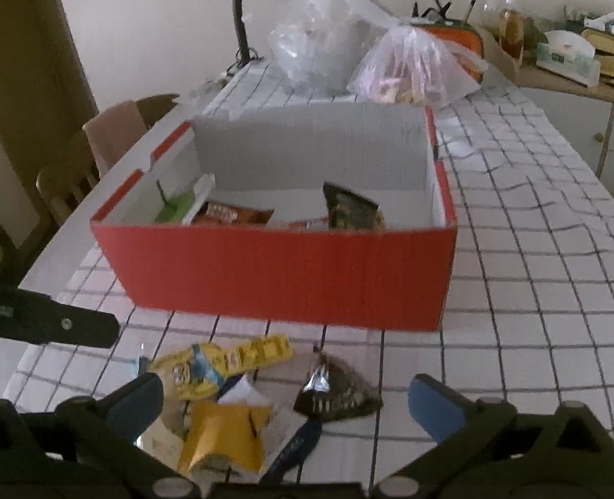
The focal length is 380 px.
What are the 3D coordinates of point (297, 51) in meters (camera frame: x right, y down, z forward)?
(-0.015, -0.394, 0.687)

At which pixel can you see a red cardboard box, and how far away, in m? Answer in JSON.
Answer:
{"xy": [285, 277], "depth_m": 0.270}

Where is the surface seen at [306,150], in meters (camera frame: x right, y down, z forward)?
(0.000, -0.114, 0.434)

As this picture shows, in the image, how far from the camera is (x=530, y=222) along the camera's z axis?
37.8 cm

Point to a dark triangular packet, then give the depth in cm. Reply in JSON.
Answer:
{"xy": [337, 392], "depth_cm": 23.1}

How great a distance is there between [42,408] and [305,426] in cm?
24.5

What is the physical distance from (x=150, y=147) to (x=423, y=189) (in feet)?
1.67

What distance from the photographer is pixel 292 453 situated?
0.22 metres

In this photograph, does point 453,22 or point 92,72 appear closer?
point 453,22

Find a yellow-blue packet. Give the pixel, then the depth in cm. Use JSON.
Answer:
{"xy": [213, 361], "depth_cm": 28.2}

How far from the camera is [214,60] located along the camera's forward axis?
1.07m

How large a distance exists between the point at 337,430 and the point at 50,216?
2530 millimetres

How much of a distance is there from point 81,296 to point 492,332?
0.42 m

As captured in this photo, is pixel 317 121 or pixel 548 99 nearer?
pixel 317 121

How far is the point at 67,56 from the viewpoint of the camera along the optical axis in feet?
6.67

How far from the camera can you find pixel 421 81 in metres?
0.58

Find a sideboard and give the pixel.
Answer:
(604,108)

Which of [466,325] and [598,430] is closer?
[598,430]

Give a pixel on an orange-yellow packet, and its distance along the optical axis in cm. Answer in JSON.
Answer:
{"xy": [225, 440], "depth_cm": 19.9}

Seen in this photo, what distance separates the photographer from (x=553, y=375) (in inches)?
9.50

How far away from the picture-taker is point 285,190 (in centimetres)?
47.1

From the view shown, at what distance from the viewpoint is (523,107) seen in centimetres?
62.3
